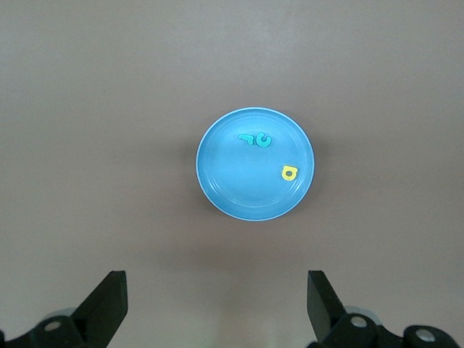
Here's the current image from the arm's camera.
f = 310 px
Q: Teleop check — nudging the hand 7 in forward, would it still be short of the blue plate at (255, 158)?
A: yes
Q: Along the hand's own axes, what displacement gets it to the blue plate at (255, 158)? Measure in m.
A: 0.040 m right, then 0.035 m up, then 0.373 m forward
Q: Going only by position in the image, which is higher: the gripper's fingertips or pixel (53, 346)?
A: the gripper's fingertips
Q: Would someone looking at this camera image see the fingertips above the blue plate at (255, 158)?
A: no
